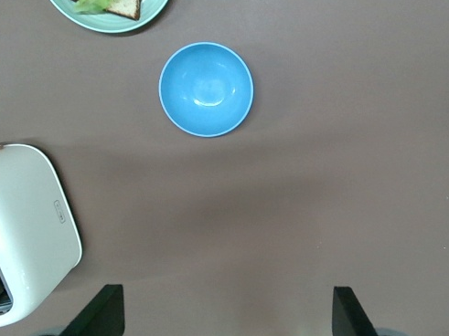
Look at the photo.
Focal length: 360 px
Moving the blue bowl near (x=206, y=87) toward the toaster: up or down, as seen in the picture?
down
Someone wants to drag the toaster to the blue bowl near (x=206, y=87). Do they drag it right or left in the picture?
right
